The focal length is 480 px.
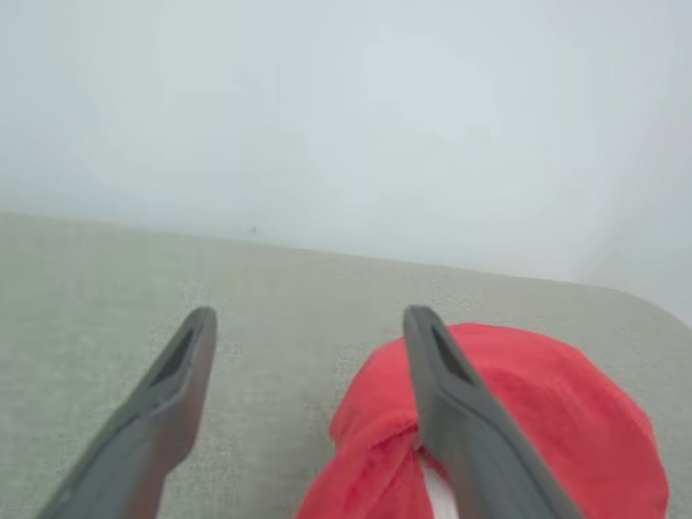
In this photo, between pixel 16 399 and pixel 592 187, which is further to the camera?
pixel 592 187

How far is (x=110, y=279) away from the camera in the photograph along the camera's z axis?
0.965 feet

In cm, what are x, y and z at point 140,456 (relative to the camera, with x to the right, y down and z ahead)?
(-2.9, 2.8, 6.4)

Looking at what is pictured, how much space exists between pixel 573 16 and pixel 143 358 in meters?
0.633

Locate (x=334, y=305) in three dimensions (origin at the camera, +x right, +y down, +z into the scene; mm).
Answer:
(-10, 35, 362)

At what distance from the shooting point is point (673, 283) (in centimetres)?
95.8

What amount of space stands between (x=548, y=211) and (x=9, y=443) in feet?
2.454

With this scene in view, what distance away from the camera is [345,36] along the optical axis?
528mm

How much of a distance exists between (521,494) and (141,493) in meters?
0.052

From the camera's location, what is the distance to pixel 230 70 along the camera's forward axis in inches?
19.91

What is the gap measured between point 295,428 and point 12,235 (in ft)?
0.765

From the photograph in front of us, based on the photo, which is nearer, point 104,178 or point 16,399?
point 16,399

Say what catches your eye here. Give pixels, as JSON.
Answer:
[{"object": "garment", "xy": [538, 444]}]

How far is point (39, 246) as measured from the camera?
11.78 inches

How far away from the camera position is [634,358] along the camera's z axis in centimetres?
48.1

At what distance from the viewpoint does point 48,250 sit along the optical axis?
29.9 cm

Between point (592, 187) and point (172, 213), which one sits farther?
point (592, 187)

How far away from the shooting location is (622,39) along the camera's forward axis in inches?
25.40
